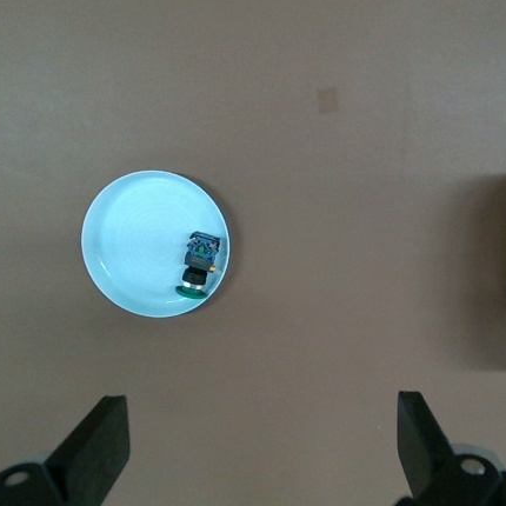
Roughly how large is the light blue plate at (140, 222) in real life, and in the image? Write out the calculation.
True size ≈ 18.2 cm
Edges: (81, 244), (228, 244)
Apparent size = 228 - 81 = 147 px
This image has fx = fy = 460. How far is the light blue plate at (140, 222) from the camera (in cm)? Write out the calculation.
Distance = focal length · true size / apparent size = 460 · 18.2 / 147 = 57.0 cm
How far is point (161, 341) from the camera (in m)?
0.597
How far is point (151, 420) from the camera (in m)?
0.614
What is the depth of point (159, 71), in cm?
54.8
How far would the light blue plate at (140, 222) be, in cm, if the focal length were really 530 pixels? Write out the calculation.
Distance = focal length · true size / apparent size = 530 · 18.2 / 147 = 65.6 cm
